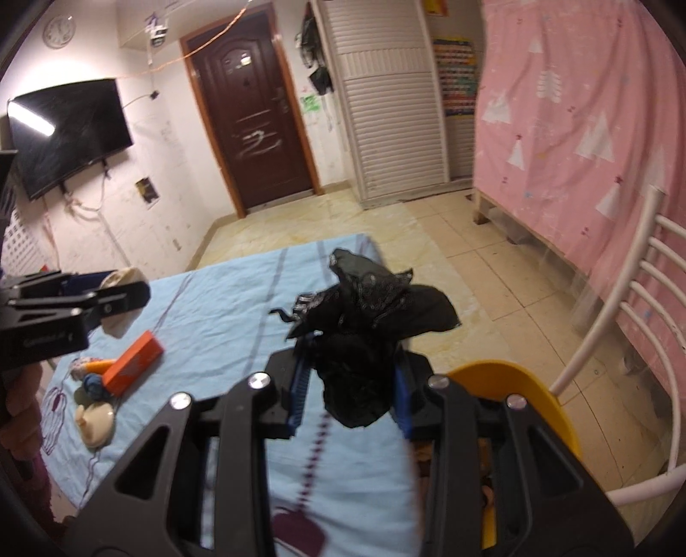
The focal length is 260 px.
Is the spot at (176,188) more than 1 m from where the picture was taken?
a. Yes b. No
a
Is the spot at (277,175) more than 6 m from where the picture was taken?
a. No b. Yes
a
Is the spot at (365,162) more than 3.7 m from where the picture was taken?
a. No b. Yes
a
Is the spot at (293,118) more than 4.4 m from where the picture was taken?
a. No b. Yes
a
